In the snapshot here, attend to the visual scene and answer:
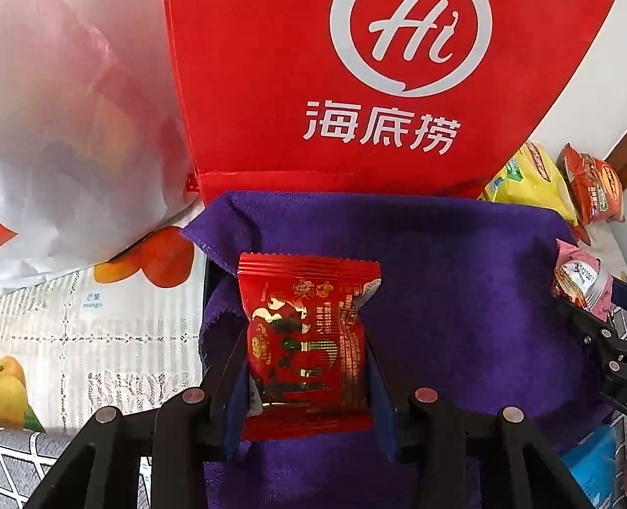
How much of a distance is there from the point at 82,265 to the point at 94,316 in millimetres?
38

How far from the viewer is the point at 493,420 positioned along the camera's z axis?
0.211 ft

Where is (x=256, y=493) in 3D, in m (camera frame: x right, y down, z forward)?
(-0.028, 0.122, 0.116)

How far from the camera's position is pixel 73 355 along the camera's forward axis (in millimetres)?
146

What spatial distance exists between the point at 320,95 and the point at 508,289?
0.206 metres

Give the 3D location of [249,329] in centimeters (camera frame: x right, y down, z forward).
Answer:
(-2.1, 2.5, 9.8)

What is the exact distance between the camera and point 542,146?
0.292m

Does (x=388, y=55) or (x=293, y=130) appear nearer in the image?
(x=388, y=55)

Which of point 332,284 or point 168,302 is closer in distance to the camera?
point 332,284

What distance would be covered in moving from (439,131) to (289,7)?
4.43 inches

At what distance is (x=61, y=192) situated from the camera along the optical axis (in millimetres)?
113

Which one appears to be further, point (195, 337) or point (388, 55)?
point (195, 337)

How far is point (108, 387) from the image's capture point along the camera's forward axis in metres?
0.142

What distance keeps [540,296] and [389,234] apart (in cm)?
15.6

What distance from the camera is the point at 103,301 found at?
0.557 feet

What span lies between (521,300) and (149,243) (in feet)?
0.985

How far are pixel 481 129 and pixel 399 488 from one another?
222mm

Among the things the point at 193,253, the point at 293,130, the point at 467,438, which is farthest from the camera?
the point at 193,253

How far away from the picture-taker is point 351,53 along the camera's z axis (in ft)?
0.385

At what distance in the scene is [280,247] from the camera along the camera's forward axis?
203 mm

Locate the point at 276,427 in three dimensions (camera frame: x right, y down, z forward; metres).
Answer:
(-0.012, 0.057, 0.087)

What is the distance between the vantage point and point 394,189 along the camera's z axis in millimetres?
203

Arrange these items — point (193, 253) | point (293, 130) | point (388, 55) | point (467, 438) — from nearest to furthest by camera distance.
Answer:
1. point (467, 438)
2. point (388, 55)
3. point (293, 130)
4. point (193, 253)
